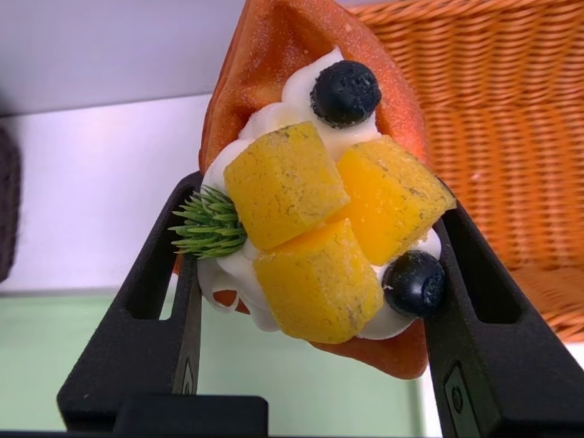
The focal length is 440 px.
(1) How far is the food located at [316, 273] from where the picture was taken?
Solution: ~8.5 cm.
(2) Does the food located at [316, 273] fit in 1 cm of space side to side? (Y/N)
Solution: N.
